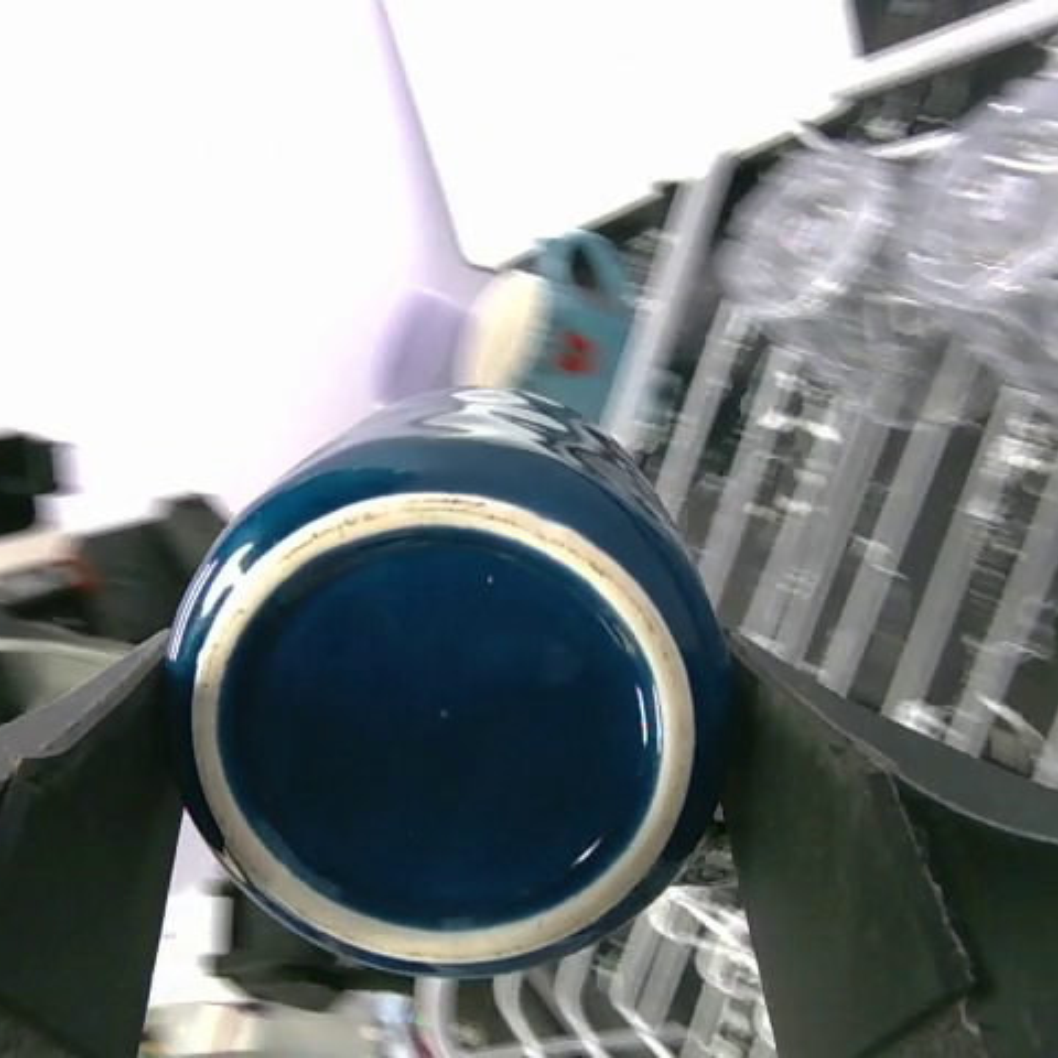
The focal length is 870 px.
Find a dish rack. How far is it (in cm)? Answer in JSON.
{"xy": [666, 990], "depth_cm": 40.6}
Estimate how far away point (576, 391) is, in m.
0.50
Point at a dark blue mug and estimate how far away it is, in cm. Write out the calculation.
Position in the image: (450, 660)
Opposite edges: (221, 858), (681, 542)
Apparent size = √((681 - 221)² + (858 - 542)²) = 558 px
Physical size ≈ 7.8 cm
Depth = focal length · physical size / apparent size = 870 · 7.8 / 558 = 12.2 cm
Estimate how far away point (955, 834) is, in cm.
7.1
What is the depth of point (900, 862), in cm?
8.0
